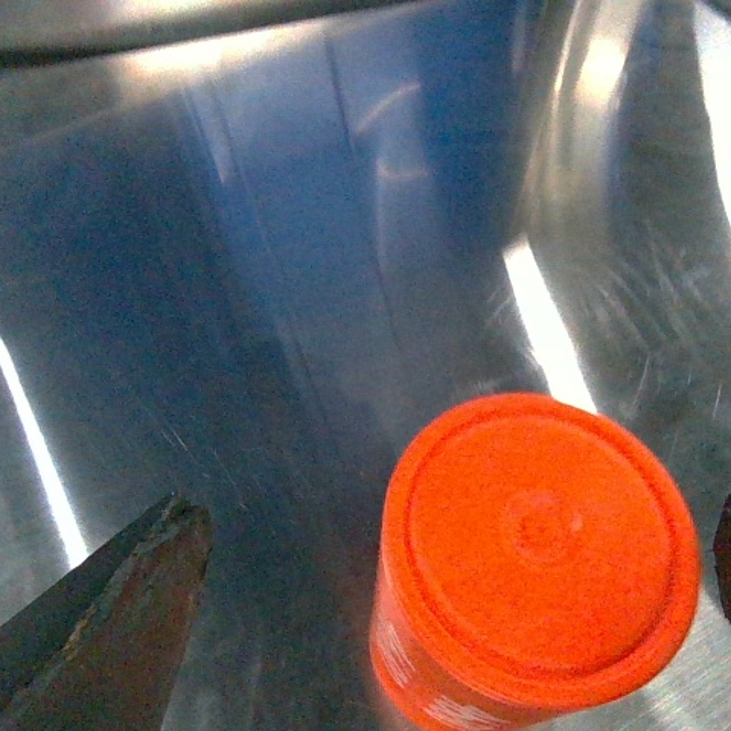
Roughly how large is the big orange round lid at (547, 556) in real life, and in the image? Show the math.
True size ≈ 4.8 cm
Edges: (387, 497), (694, 611)
Size in the image = √((694 − 387)² + (611 − 497)²) = 327 px
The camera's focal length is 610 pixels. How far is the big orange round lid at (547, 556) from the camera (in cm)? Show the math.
Distance = focal length × true size / size in the image = 610 × 4.8 / 327 = 9.0 cm
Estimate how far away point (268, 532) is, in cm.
18.2
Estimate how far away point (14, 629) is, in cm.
6.8
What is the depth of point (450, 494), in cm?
9.1
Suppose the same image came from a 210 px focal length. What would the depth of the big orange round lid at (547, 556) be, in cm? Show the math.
Distance = focal length × true size / size in the image = 210 × 4.8 / 327 = 3.1 cm
